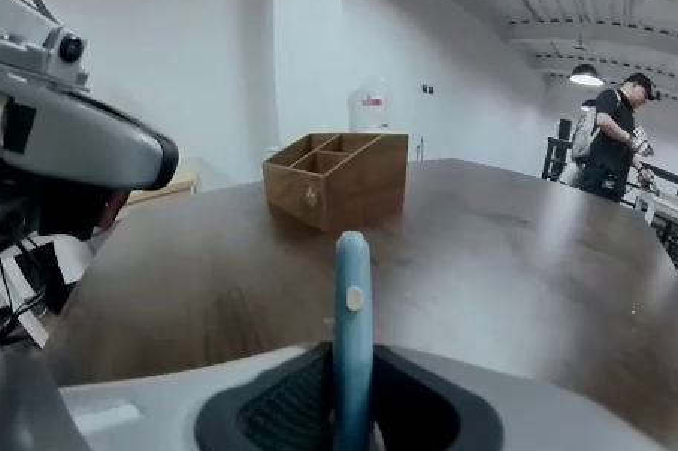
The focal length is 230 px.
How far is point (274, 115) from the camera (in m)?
1.423
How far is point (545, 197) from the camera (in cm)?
43.2
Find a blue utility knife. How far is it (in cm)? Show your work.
Pixel: (353, 339)
Opposite edges: (333, 358), (374, 358)
Size in the image = 374 − 333 = 41 px
Physical size ≈ 1.6 cm
Distance from the camera = focal length × physical size ÷ size in the image = 230 × 1.6 ÷ 41 = 9.0 cm
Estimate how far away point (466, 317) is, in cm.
14.6
